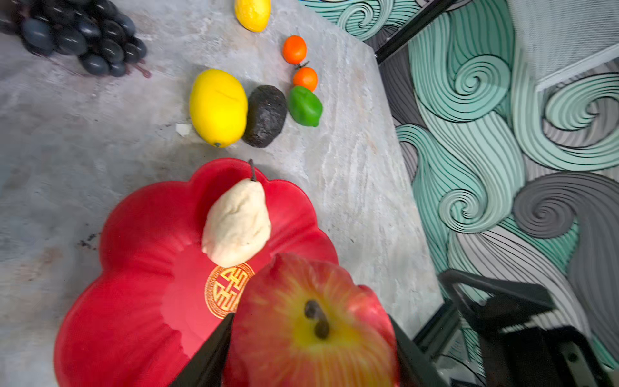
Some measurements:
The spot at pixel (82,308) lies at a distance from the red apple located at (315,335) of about 17.1 cm.
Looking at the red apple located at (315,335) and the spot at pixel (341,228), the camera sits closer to the red apple located at (315,335).
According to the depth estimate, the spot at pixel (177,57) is 27.4 cm from the camera.
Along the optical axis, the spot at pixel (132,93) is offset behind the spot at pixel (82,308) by 9.1 cm.
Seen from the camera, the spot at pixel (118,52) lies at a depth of 20.2 cm.
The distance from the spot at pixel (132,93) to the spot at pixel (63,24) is 6.5 cm.
